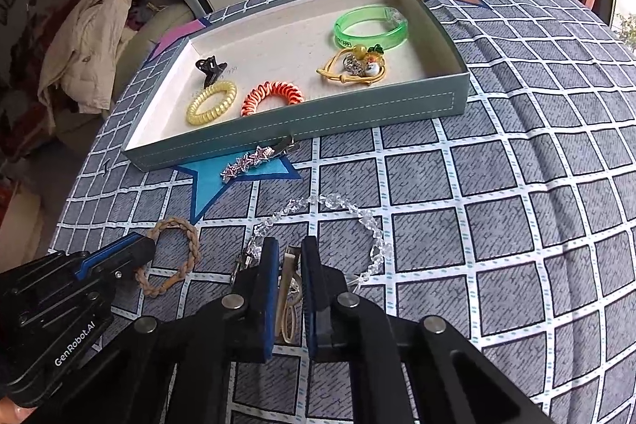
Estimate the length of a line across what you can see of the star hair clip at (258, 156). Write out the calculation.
True span ≈ 6.2 cm
Edges: (220, 175), (293, 139)
Span in the image = √((293 - 220)² + (175 - 139)²) = 81 px
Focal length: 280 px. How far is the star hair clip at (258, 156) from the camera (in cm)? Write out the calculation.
Distance = focal length · true span / span in the image = 280 · 6.2 / 81 = 21.4 cm
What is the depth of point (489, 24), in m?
0.204
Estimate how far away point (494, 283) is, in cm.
10.6
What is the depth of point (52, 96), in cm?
95.6
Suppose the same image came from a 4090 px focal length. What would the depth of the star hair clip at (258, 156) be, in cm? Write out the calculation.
Distance = focal length · true span / span in the image = 4090 · 6.2 / 81 = 313.1 cm
